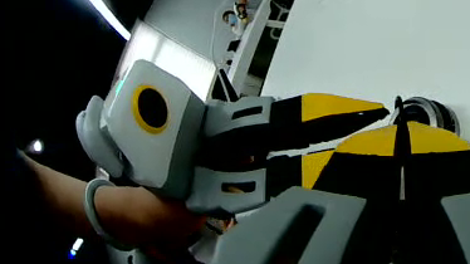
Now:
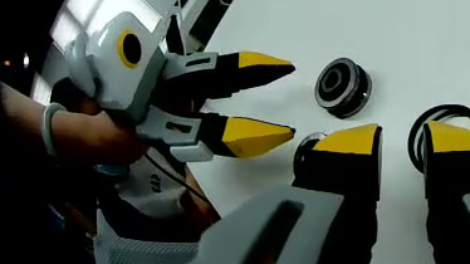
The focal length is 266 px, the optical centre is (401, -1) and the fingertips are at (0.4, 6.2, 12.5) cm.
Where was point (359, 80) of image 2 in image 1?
[443, 124]
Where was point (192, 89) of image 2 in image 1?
[247, 146]
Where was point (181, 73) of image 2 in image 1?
[228, 129]
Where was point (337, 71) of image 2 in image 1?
[414, 113]
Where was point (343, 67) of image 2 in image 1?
[418, 109]
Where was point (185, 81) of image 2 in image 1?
[234, 137]
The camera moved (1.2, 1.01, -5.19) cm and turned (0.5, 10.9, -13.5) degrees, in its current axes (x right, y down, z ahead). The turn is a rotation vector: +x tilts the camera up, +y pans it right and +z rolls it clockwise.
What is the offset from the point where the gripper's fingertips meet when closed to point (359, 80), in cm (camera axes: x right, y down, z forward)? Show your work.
Same point in image 1: (443, 124)
Lens distortion: too large to triangulate
Estimated depth: about 17.5 cm
Right of the camera: about -2.9 cm
Down from the camera: about 5.6 cm
Offset = (right, down, depth) - fingertips = (-2.9, 5.6, 17.5) - (0.4, 6.2, 12.5) = (-3.3, -0.6, 5.0) cm
Between the fingers? no
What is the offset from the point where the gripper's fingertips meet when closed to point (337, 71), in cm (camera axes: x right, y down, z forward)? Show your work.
Same point in image 1: (414, 113)
Lens distortion: too large to triangulate
Estimated depth: about 18.3 cm
Right of the camera: about -4.7 cm
Down from the camera: about 5.2 cm
Offset = (right, down, depth) - fingertips = (-4.7, 5.2, 18.3) - (0.4, 6.2, 12.5) = (-5.1, -1.0, 5.8) cm
Between the fingers? no
